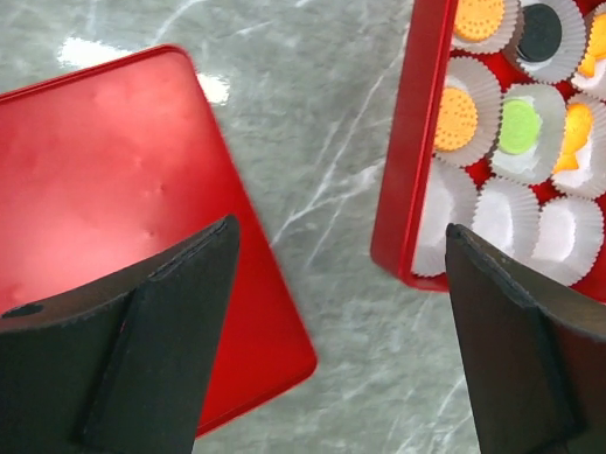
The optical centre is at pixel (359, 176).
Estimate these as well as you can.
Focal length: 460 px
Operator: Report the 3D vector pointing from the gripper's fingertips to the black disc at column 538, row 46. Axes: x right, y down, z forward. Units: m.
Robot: [0.150, -0.123, 0.216]
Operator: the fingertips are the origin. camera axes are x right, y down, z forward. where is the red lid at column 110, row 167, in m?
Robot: [-0.149, -0.024, 0.134]
